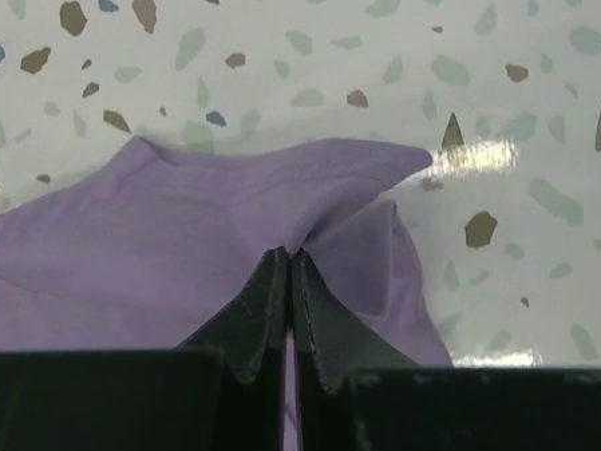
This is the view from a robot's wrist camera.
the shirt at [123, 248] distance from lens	11in.
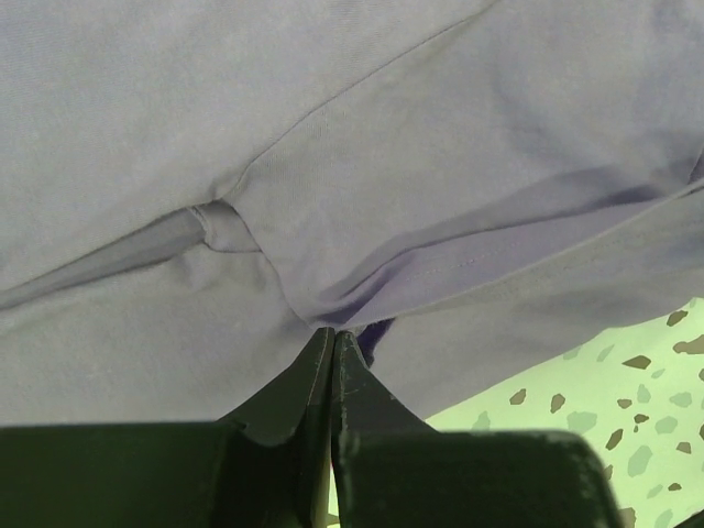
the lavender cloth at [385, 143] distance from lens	6in.
